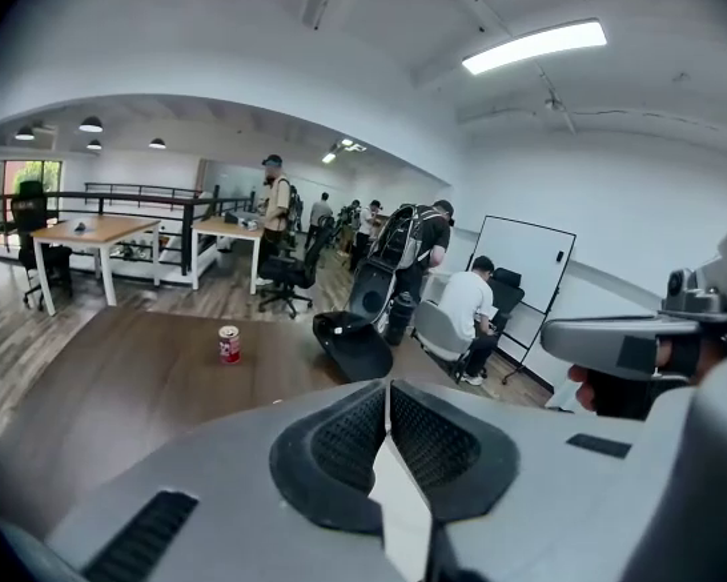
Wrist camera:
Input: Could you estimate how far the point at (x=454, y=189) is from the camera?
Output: The camera sees the point at (x=454, y=189) at a depth of 2.84 metres.
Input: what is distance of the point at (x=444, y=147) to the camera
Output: The estimated depth of the point at (x=444, y=147) from the camera is 2.48 metres.
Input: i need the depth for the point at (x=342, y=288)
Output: The depth of the point at (x=342, y=288) is 3.34 metres.
